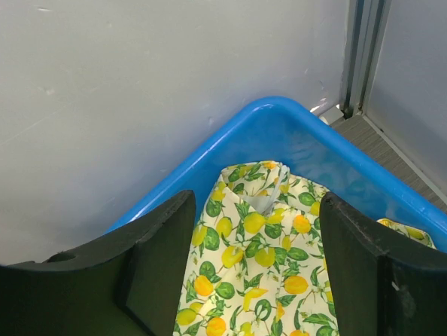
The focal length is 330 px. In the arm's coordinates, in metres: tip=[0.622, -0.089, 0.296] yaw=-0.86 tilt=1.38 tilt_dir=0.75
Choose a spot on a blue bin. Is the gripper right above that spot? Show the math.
Blue bin: pixel (278, 125)
Spot straight below the gripper: (295, 274)
Offset right in the image ~ -0.007 m
Offset up in the image ~ 0.154 m
Image right, in the arm's axes = (cos(yaw), sin(yaw)) = (cos(-0.86), sin(-0.86)) = (0.652, -0.758)
Image up, in the arm's axes = (-sin(yaw), cos(yaw)) = (0.758, 0.652)
Move = offset right * image right + offset up * image up = -0.007 * (0.652, -0.758) + 0.154 * (0.758, 0.652) = (0.112, 0.106) m
Goal = tip + move = (0.622, -0.089) + (0.112, 0.106) = (0.734, 0.017) m
Distance to move = sqrt(0.112**2 + 0.106**2) = 0.154 m
Lined up (within 0.02 m)? 0.154 >= 0.02, so no
